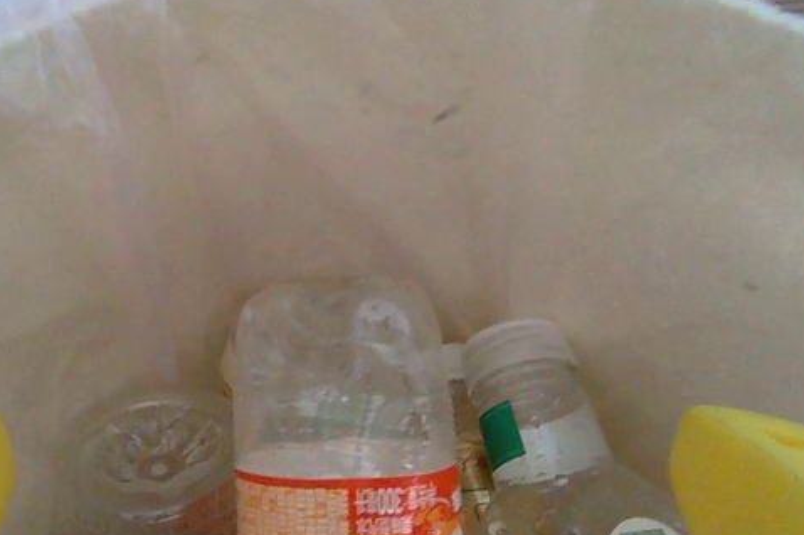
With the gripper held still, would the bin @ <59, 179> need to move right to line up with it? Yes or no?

yes

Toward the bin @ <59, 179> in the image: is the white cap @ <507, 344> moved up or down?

up

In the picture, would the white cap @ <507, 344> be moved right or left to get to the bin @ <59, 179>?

left

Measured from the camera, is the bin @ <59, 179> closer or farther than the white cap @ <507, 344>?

closer

